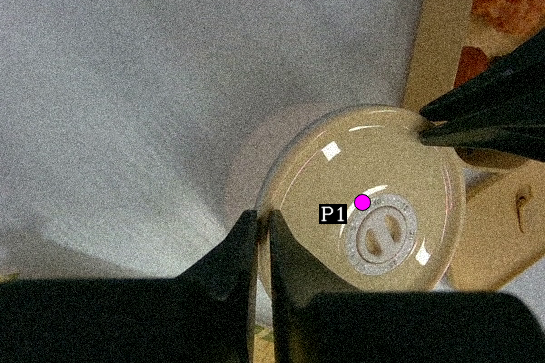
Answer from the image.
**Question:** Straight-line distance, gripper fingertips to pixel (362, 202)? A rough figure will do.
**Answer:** My estimate: 50 mm.

